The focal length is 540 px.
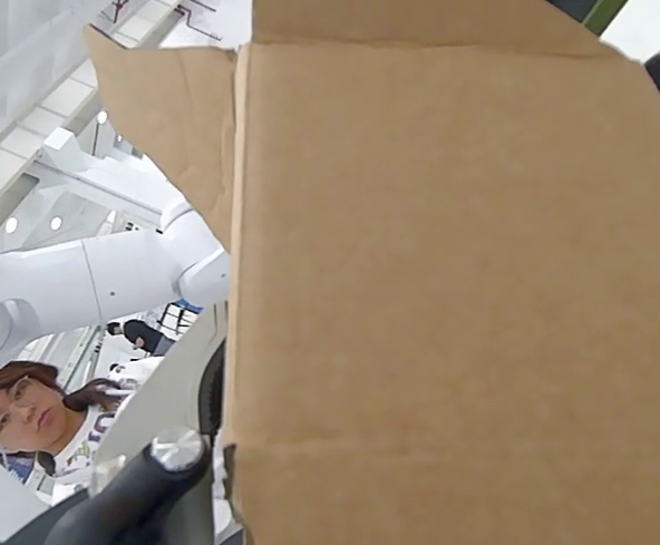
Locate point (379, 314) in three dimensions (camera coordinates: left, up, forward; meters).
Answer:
(-0.006, -0.005, 0.072)

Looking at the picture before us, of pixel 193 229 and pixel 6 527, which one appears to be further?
pixel 193 229

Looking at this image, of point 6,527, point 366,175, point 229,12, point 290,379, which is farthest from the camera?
point 229,12

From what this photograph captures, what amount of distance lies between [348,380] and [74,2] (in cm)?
712.6

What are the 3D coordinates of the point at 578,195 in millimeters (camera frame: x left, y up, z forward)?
(-39, 12, 89)

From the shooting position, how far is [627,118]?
0.327 ft

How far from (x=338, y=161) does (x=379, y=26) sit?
0.037 m

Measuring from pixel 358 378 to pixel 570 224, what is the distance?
4.3 cm

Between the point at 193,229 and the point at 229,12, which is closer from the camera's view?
the point at 193,229

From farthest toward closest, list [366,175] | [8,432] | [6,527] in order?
[8,432], [6,527], [366,175]

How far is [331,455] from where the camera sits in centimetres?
6.0

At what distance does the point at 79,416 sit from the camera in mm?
980

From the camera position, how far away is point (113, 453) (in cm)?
8.2

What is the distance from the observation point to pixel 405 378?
2.64 inches

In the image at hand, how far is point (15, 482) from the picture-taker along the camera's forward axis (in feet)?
1.326

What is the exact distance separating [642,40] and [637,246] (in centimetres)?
44.1

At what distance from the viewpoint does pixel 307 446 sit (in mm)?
60

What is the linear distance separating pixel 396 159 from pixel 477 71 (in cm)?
3.0

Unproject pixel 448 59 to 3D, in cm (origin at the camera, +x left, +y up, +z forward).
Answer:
(-2.3, 4.1, 10.5)

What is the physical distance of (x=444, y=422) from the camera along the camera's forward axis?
65mm

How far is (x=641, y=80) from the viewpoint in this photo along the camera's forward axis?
0.106 m

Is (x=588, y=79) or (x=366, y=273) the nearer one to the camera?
(x=366, y=273)

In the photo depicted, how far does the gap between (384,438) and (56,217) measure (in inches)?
238.34
